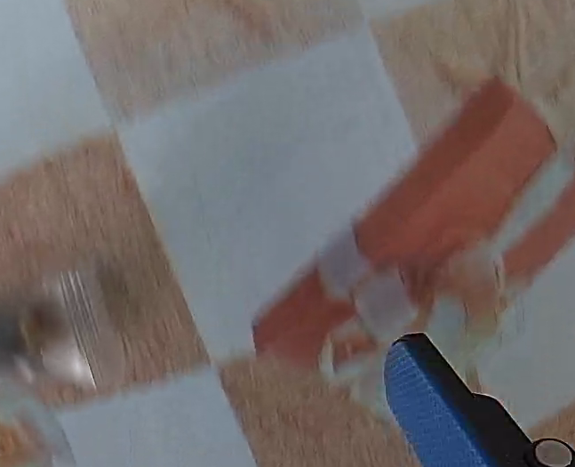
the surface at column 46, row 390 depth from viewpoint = 14.2 cm
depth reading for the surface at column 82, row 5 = 12.1 cm
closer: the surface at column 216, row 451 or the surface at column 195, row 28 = the surface at column 195, row 28
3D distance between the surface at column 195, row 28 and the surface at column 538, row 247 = 11.4 cm
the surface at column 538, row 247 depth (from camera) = 15.1 cm
